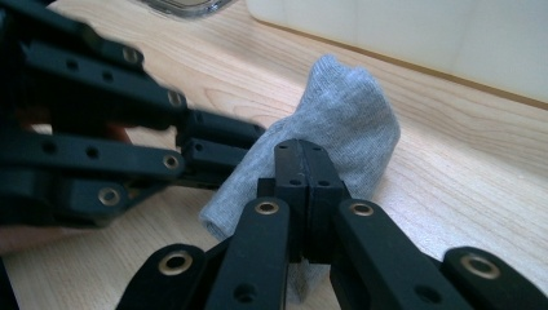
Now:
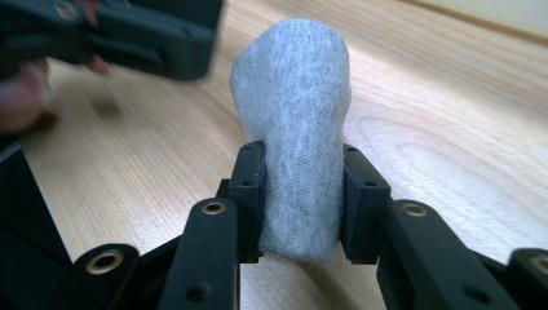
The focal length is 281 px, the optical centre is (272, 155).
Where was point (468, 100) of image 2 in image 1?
hidden
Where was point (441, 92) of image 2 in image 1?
hidden
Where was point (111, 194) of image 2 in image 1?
hidden
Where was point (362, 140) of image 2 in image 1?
hidden
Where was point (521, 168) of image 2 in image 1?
[418, 171]
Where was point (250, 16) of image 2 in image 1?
[204, 56]
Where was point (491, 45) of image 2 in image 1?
[398, 77]
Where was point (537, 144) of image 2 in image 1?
[430, 151]
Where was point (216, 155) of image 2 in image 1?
hidden
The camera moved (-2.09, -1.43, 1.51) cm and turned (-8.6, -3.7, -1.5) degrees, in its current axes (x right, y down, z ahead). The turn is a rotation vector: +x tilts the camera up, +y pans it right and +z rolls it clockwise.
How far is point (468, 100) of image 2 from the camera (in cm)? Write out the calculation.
Match in image 1: hidden, so can't triangulate
Estimated depth ≈ 12.3 cm
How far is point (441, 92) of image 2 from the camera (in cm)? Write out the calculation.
Match in image 1: hidden, so can't triangulate
Estimated depth ≈ 12.8 cm
